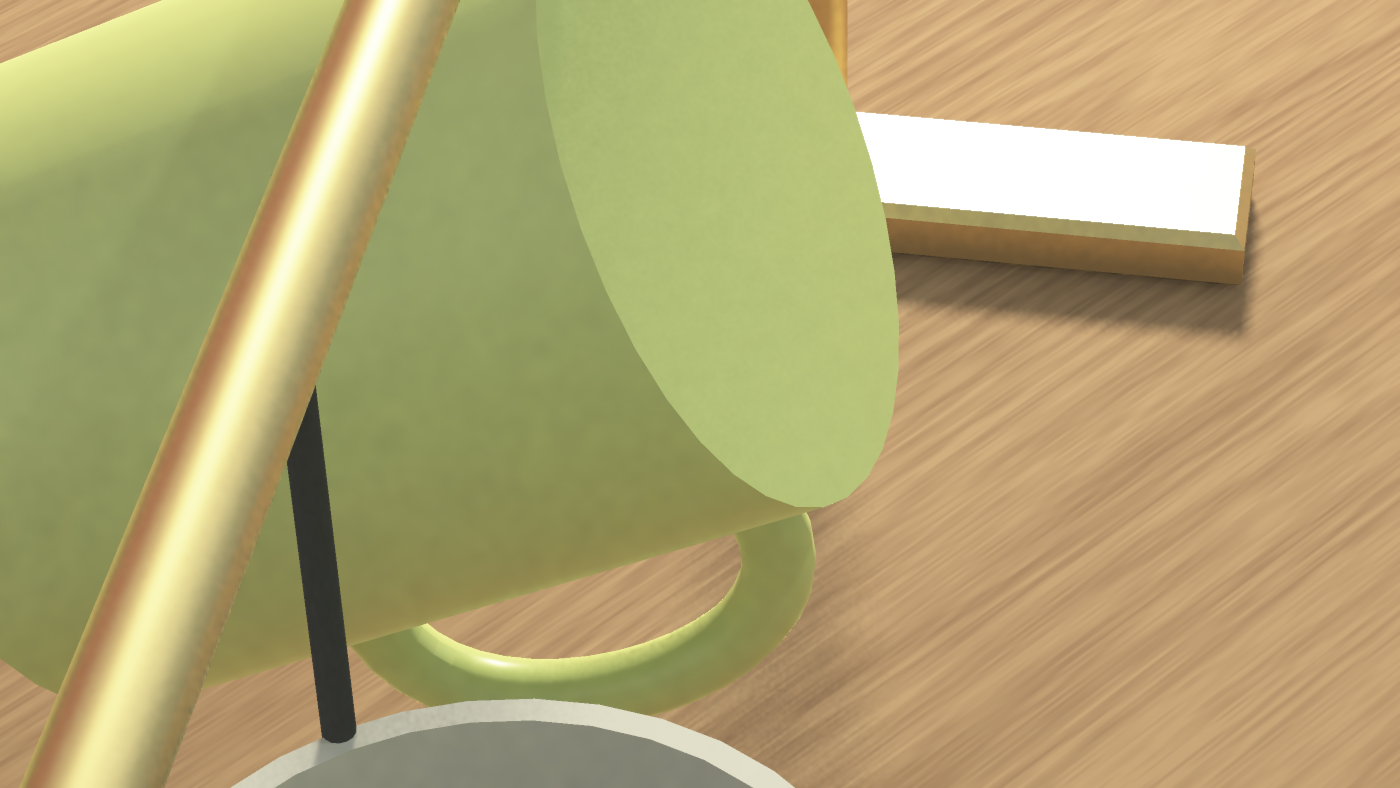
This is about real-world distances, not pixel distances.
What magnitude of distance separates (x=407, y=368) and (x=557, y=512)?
26 millimetres

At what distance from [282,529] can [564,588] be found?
0.637 ft

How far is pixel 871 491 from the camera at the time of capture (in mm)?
680

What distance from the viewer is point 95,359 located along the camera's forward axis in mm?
470

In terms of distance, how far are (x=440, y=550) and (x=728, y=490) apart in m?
0.037

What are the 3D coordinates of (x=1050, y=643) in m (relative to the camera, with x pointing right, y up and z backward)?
(0.058, -0.041, -0.652)

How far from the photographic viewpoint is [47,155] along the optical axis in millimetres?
479

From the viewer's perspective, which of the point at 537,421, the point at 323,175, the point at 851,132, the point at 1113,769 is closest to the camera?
the point at 323,175

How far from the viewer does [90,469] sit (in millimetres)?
474

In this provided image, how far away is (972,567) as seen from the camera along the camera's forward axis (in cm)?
66.6

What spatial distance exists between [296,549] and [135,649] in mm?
159

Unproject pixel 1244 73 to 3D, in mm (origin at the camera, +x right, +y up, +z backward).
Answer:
(106, 62, -767)

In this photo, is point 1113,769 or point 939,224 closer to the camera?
point 1113,769

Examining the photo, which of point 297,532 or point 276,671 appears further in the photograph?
point 276,671

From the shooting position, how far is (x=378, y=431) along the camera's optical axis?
0.460m

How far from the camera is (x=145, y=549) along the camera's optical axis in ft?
1.064

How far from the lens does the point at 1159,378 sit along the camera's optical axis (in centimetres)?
70.0

